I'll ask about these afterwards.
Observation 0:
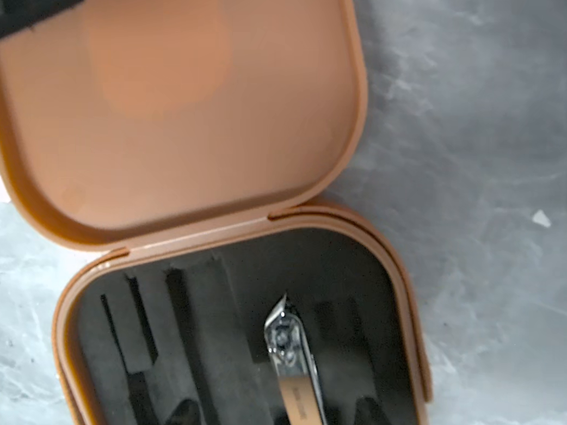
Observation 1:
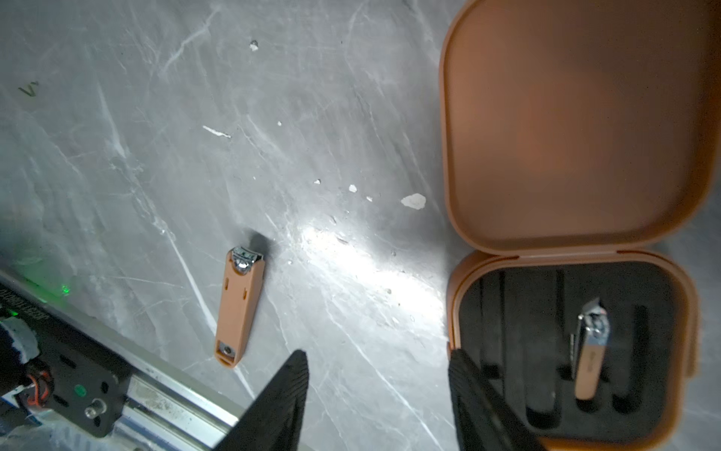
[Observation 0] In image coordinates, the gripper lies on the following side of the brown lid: right.
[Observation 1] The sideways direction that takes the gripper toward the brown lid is right.
